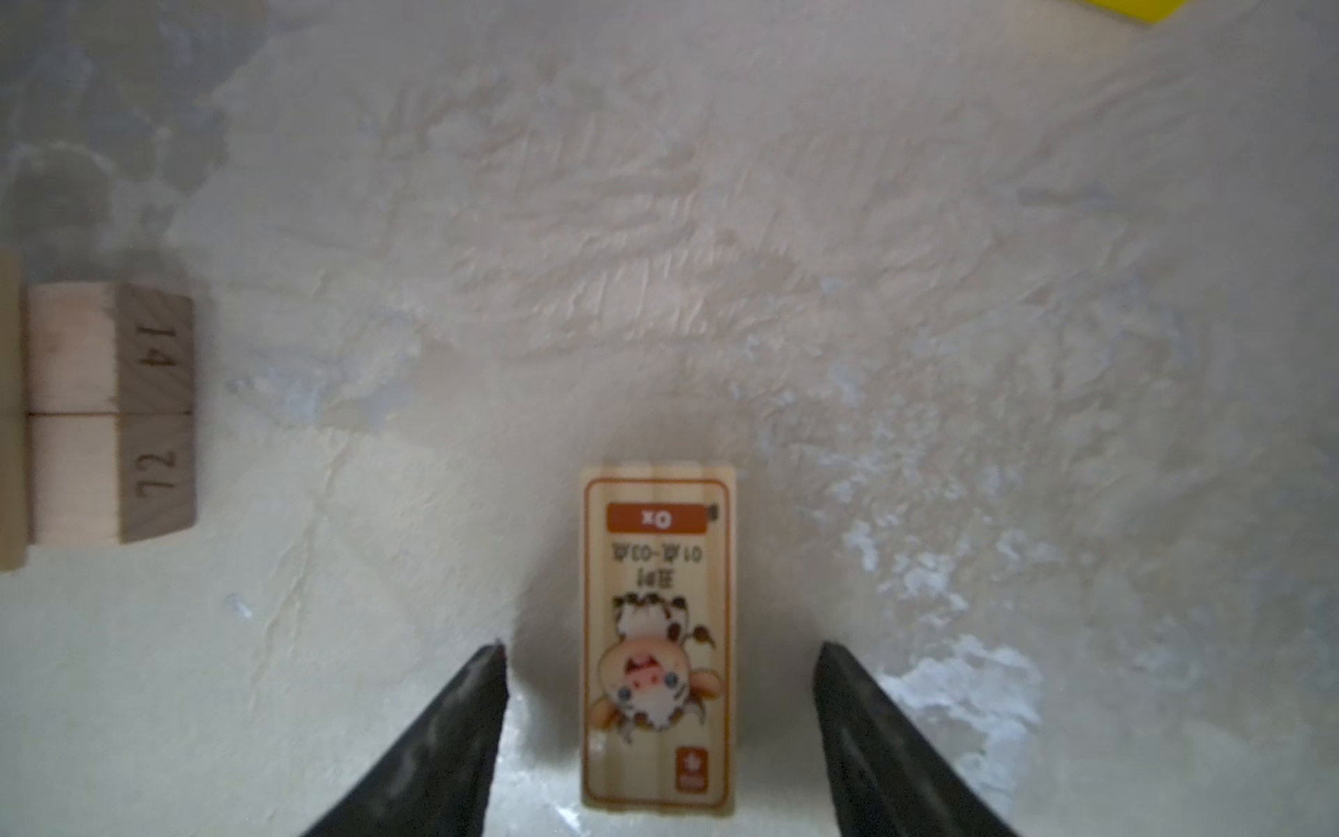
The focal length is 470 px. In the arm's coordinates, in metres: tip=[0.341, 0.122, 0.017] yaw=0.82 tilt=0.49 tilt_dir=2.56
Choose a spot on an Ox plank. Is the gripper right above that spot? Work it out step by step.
Ox plank: pixel (658, 552)
Going straight down, the gripper lands at: (656, 681)
Error right in the picture: about 0.001 m
Error up in the picture: about 0.025 m
Picture right, in the arm's axes = (cos(yaw), sin(yaw)) = (cos(0.82), sin(0.82)) = (0.682, 0.731)
Picture up, in the arm's axes = (-sin(yaw), cos(yaw)) = (-0.731, 0.682)
Move = error right * picture right + error up * picture up = 0.001 * (0.682, 0.731) + 0.025 * (-0.731, 0.682) = (-0.018, 0.018) m
New position = tip + move = (0.341, 0.122) + (-0.018, 0.018) = (0.323, 0.140) m
Length of the move = sqrt((-0.018)^2 + 0.018^2) = 0.025 m
Lined up (within 0.02 m)? 0.025 >= 0.02, so no
